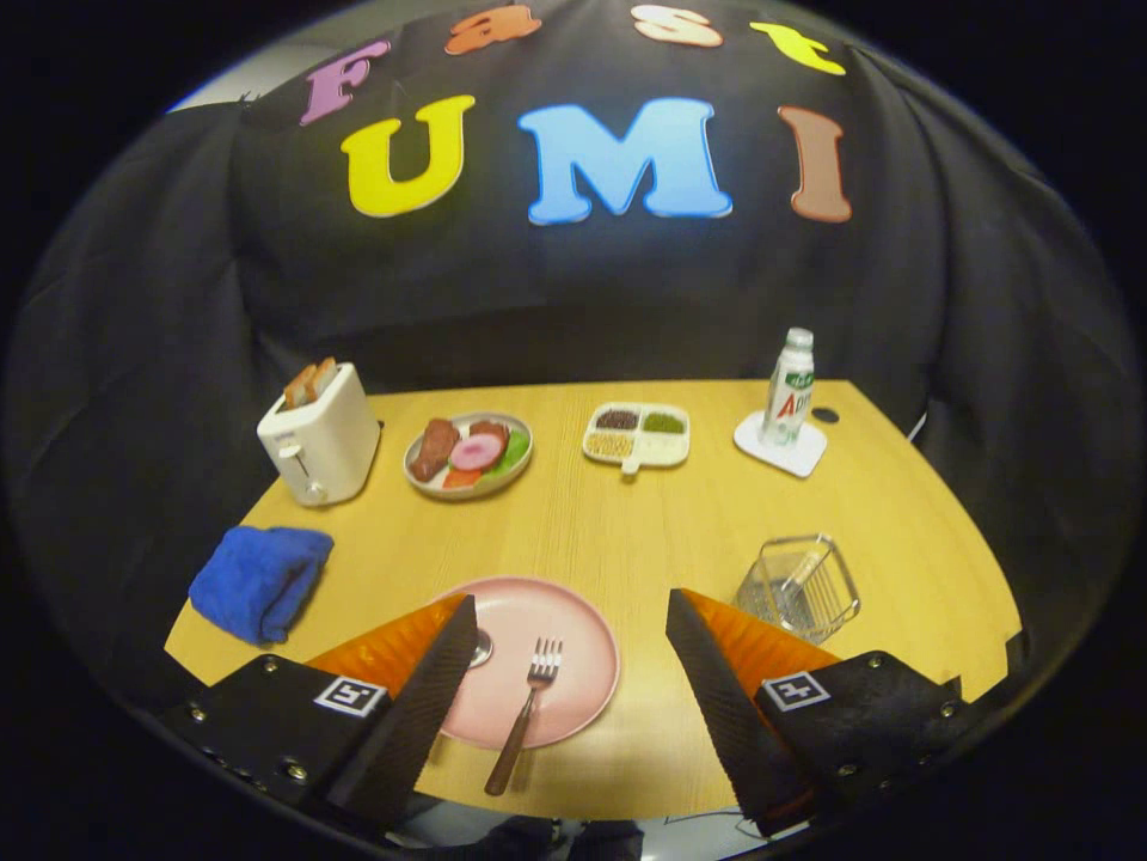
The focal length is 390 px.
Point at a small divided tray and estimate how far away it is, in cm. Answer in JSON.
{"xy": [638, 446], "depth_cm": 54.2}
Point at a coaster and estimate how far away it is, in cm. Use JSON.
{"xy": [797, 458], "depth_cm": 48.5}
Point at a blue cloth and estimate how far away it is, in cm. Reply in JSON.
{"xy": [256, 581], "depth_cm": 29.3}
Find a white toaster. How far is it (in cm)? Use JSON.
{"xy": [319, 438], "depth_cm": 43.5}
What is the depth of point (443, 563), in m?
0.400
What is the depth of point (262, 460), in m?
0.742
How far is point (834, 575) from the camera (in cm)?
32.7
